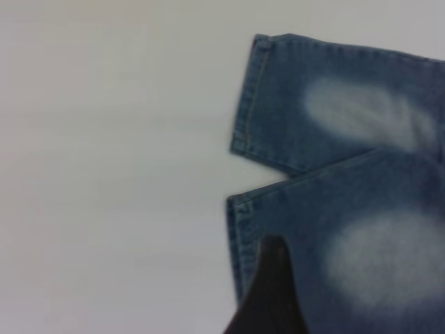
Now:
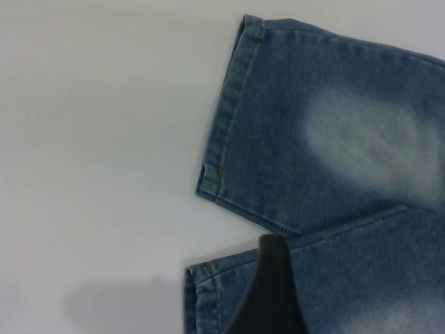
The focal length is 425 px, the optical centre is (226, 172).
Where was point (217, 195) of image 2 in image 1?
[245, 150]
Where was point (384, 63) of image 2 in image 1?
[361, 58]
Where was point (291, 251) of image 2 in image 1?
[301, 181]
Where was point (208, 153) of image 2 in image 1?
[237, 124]
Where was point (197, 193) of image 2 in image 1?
[230, 150]
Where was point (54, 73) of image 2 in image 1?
[128, 80]
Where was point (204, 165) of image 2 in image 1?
[234, 131]
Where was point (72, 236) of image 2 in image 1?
[149, 179]
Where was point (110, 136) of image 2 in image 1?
[168, 116]
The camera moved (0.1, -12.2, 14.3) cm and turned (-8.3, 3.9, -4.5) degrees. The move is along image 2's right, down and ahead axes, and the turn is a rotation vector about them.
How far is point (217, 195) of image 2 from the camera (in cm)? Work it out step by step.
Match in image 1: (245, 150)
Lens distortion: small
Corrected for the turn = (245, 150) rotated by (8.3, -3.9, 4.5) degrees = (220, 88)
Shift in y = 88 − 195 = -107 px
Pixels from centre = 88 − 172 = -84 px
Depth = (focal length × move down − pixels from centre × move ahead) ÷ shift = (425 × (-12.2) − (-84) × 14.3) ÷ (-107) = (-5185 − (-1201.2)) ÷ (-107) = -3983.8 ÷ (-107) = 37.2 cm
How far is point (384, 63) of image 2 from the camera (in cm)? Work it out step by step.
Match in image 1: (361, 58)
Lens distortion: small
Corrected for the turn = (361, 58) rotated by (8.3, -3.9, 4.5) degrees = (347, 2)
Shift in y = 2 − 63 = -61 px
Pixels from centre = 2 − 172 = -170 px
Depth = (focal length × move down − pixels from centre × move ahead) ÷ shift = (425 × (-12.2) − (-170) × 14.3) ÷ (-61) = (-5185 − (-2431)) ÷ (-61) = -2754 ÷ (-61) = 45.1 cm
